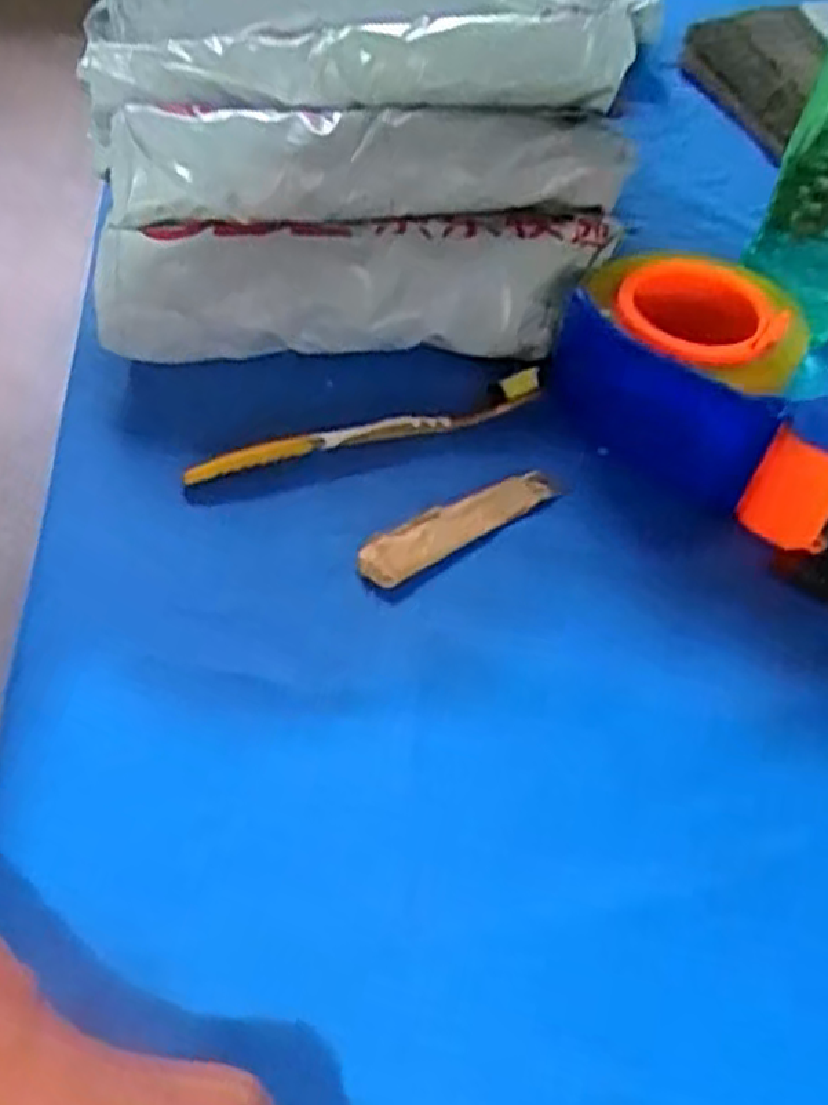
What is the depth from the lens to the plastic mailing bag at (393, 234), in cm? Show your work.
Edges: (101, 234), (616, 241)
Actual span across the view ≈ 25.6 cm
Span in pixels = √((616 − 101)² + (241 − 234)²) = 515 px
Focal length ≈ 1000 px
Distance from the camera = focal length × actual span / span in pixels = 1000 × 25.6 / 515 = 49.7 cm
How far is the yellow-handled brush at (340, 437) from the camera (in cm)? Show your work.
Edges: (183, 486), (540, 386)
Actual span across the view ≈ 17.6 cm
Span in pixels = √((540 − 183)² + (486 − 386)²) = 371 px
Distance from the camera = focal length × actual span / span in pixels = 1000 × 17.6 / 371 = 47.4 cm
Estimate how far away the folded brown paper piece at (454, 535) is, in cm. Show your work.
Edges: (359, 577), (541, 473)
Actual span across the view ≈ 9.3 cm
Span in pixels = √((541 − 359)² + (577 − 473)²) = 210 px
Distance from the camera = focal length × actual span / span in pixels = 1000 × 9.3 / 210 = 44.3 cm
